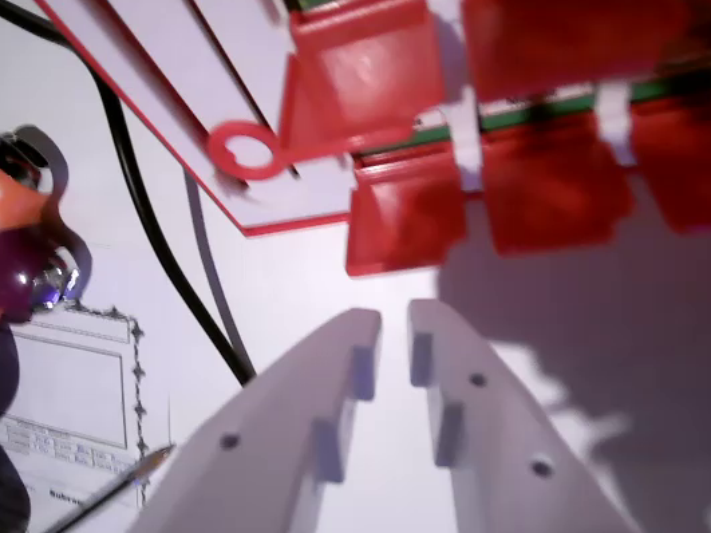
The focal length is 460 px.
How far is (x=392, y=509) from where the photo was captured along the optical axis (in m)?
0.163

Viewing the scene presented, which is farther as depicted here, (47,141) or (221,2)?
(47,141)

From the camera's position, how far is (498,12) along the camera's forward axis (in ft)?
0.229

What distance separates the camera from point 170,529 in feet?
0.173

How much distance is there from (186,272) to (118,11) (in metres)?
0.091

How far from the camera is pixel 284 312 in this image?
15.5cm

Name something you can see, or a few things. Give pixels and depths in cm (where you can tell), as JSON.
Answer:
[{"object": "white counter", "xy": [300, 281], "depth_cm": 15.1}, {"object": "printed sheet", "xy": [64, 387], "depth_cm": 18.8}, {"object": "blue pen", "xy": [79, 516], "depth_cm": 19.9}, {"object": "black cable", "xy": [146, 213]}]

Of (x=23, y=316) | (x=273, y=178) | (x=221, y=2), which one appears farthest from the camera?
(x=23, y=316)

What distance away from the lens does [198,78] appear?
9.7cm

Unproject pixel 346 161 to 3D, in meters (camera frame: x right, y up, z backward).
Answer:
(-0.002, 0.027, -0.116)

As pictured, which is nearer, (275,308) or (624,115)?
(624,115)

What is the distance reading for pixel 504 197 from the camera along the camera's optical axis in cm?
10.0

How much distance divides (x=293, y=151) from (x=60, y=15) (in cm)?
5.4

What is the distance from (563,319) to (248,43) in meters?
0.109

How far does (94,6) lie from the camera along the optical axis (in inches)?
3.34

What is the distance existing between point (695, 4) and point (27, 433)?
0.264 meters

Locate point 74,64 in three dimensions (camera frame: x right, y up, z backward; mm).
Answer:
(-92, 67, -153)

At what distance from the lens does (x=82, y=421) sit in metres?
0.190
